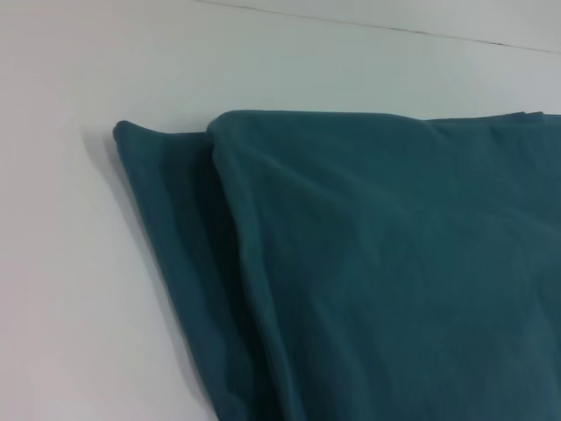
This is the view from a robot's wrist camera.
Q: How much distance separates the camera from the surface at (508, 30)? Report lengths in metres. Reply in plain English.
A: Around 0.589 m.
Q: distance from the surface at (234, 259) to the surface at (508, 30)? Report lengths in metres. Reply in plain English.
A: Looks like 0.489 m.
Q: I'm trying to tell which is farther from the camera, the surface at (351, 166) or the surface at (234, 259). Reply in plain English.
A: The surface at (351, 166) is deeper.
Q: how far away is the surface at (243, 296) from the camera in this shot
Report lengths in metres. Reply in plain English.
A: About 0.242 m from the camera.
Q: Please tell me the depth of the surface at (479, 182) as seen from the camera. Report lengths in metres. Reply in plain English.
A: Somewhere near 0.365 m.
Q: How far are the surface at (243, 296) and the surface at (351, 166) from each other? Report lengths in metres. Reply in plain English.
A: ~0.120 m
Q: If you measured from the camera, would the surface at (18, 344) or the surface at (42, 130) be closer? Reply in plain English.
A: It's the surface at (18, 344).
